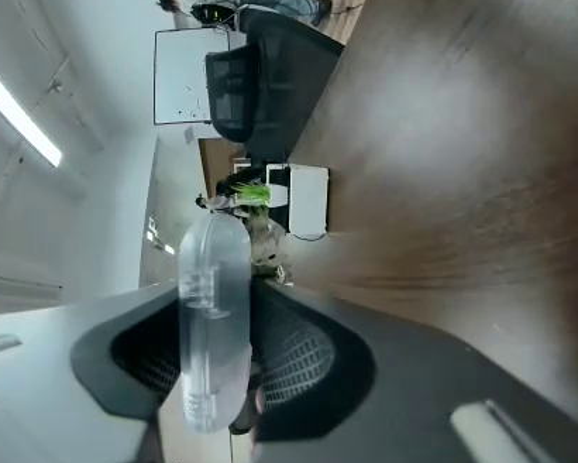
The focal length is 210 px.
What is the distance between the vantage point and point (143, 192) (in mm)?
2618

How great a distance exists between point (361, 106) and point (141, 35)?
288.3 centimetres

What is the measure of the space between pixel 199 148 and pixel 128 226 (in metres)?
2.160

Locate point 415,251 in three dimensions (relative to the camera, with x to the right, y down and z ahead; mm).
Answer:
(156, 30, 265)

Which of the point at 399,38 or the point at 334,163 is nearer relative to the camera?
the point at 399,38

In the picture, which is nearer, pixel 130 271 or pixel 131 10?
pixel 131 10

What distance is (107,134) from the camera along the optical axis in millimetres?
2552

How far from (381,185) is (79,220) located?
3.671 metres

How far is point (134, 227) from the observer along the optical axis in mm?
2477

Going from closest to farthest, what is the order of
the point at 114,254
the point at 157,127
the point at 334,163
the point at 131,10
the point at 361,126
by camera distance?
the point at 361,126, the point at 334,163, the point at 131,10, the point at 114,254, the point at 157,127

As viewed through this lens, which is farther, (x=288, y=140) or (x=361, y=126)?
(x=288, y=140)

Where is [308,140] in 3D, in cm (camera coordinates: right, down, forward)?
(5.6, -22.6, 51.6)

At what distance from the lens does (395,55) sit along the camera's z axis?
0.214 meters

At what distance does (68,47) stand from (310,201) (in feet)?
11.023

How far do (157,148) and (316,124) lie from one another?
11.699ft

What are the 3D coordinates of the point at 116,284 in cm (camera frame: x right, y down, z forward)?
(-218.0, 82.6, 224.2)

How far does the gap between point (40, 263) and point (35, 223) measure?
1.760 ft

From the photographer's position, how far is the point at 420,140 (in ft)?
0.741

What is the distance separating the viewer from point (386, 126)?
270mm

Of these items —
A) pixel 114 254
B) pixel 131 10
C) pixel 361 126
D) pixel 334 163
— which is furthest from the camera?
pixel 114 254

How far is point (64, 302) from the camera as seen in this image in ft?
6.245

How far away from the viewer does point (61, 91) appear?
111.9 centimetres

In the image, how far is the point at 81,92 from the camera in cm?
160.4
